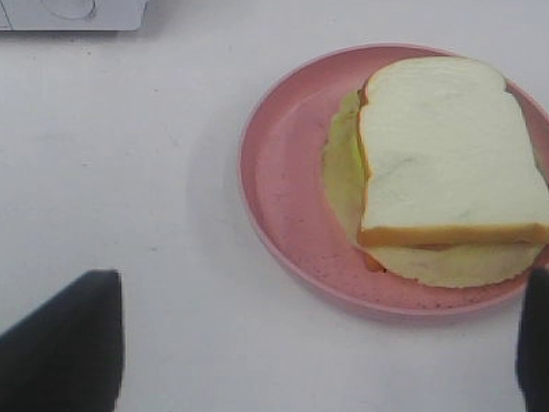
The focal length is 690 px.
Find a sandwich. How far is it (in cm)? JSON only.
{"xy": [436, 188], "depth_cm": 39.5}
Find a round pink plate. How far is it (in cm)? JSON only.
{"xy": [286, 132], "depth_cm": 47.4}
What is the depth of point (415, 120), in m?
0.426
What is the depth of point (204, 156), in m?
0.461
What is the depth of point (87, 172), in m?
0.449
